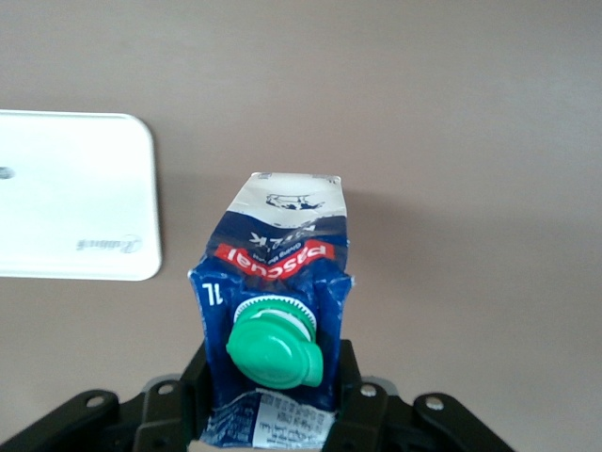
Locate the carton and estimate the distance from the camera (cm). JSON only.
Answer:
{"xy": [277, 260], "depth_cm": 13.4}

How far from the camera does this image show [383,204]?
479mm

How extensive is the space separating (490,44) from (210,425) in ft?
1.590

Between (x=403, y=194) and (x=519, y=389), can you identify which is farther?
(x=519, y=389)

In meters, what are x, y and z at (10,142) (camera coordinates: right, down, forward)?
(-0.370, -0.107, 0.456)

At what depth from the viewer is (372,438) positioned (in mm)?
88

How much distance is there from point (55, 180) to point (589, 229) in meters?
0.712

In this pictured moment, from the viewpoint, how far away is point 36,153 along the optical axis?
1.507ft

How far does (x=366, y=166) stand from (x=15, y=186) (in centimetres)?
45.7

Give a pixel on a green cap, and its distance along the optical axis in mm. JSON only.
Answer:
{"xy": [274, 341], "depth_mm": 114}

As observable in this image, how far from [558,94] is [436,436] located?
19.38 inches

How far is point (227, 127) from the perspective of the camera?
0.452 meters

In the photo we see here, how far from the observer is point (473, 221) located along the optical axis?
0.485 metres

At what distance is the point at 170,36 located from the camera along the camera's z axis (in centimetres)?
42.4

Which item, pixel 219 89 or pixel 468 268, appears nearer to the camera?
pixel 219 89

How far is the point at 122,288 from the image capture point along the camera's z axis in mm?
512

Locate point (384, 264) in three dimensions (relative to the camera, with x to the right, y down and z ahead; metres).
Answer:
(0.111, 0.050, 0.502)

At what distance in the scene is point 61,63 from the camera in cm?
43.2

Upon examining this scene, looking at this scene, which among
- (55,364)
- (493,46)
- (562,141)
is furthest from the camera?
(55,364)
